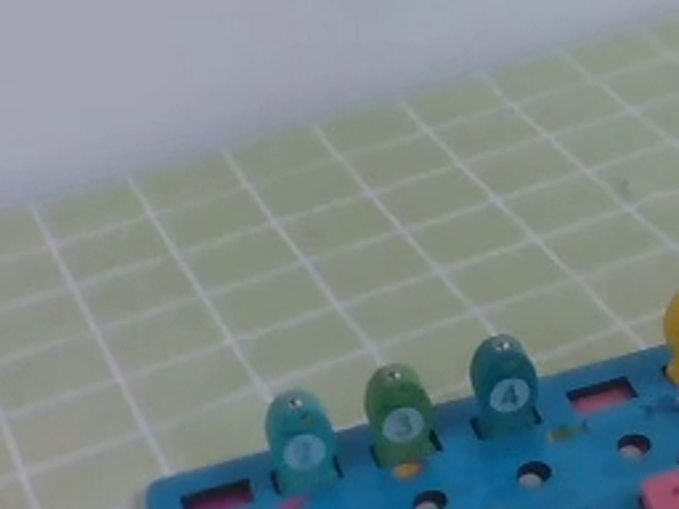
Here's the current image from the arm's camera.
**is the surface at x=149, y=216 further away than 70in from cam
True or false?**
False

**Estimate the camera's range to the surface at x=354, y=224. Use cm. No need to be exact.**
74cm

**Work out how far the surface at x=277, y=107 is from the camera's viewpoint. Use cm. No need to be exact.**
83cm

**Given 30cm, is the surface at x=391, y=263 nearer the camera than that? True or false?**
False

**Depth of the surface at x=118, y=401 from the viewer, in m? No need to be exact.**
0.66m

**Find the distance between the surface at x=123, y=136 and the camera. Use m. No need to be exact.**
0.81m

